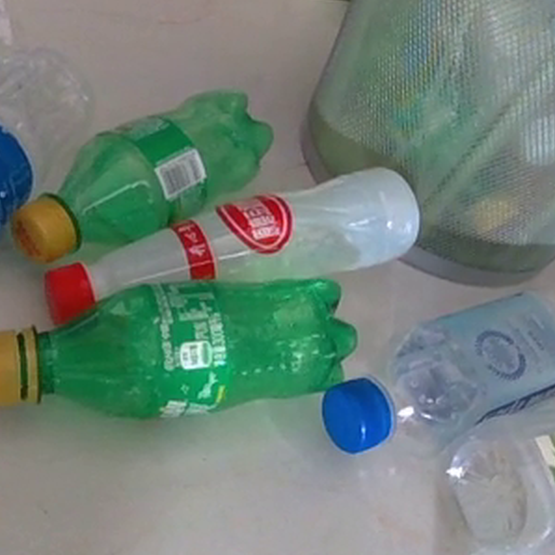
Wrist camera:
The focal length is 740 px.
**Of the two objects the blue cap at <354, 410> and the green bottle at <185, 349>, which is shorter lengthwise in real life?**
the blue cap

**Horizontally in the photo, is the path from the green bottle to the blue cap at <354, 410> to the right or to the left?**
right

